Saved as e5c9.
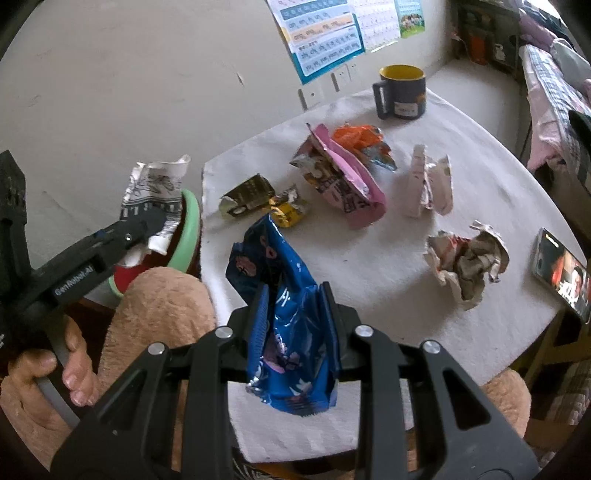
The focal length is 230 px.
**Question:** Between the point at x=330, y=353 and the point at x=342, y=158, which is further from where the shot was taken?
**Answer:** The point at x=342, y=158.

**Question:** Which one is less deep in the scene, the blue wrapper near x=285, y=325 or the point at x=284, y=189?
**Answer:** The blue wrapper near x=285, y=325.

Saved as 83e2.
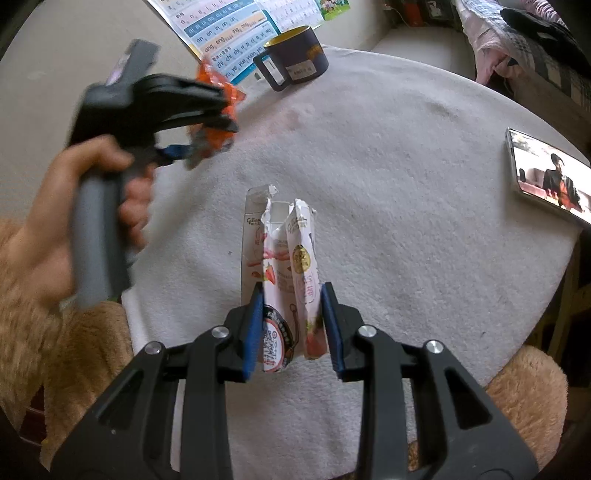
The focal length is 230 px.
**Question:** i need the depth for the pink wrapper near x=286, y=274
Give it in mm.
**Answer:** 115mm.

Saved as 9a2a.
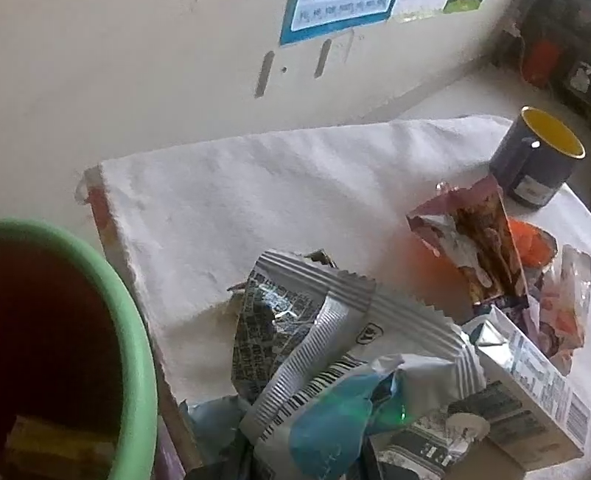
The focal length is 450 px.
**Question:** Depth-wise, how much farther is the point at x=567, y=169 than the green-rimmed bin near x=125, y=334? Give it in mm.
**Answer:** 203mm.

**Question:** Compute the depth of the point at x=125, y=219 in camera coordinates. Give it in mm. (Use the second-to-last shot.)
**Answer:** 106mm.

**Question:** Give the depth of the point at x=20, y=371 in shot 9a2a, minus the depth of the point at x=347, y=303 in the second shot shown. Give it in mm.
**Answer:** 179mm.

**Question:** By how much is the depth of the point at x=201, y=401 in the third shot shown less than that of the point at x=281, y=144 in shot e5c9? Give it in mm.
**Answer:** 169mm.

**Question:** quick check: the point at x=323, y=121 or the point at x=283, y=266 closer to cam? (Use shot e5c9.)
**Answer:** The point at x=283, y=266.

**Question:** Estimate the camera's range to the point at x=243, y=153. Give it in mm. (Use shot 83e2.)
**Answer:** 271mm.

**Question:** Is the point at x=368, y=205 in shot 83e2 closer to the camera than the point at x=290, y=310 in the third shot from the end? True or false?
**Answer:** False.

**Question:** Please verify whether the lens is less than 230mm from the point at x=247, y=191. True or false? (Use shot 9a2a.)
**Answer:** False.

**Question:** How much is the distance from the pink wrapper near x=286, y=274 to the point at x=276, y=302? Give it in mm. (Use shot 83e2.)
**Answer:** 16mm.

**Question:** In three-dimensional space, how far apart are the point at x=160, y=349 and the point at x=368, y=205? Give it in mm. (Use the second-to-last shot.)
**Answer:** 156mm.

